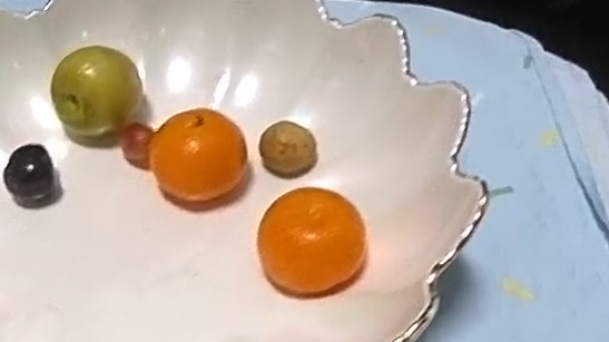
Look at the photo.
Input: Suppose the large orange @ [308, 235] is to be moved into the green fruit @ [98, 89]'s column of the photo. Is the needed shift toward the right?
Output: no
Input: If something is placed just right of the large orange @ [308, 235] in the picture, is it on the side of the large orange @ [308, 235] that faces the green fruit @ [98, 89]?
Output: no
